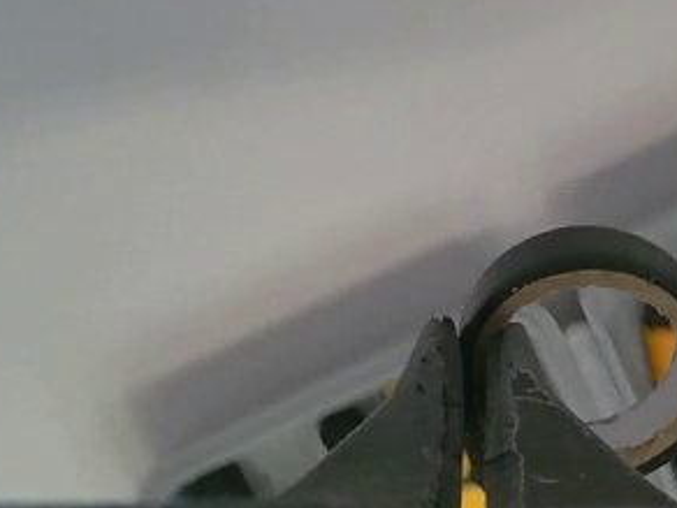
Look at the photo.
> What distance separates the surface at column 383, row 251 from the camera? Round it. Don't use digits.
Twenty-six centimetres
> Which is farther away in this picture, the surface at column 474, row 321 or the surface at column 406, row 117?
The surface at column 406, row 117
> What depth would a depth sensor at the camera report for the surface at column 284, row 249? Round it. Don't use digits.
Twenty-six centimetres
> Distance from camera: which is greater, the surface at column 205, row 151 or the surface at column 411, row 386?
The surface at column 205, row 151
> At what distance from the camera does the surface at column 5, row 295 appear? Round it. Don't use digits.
Twenty-six centimetres
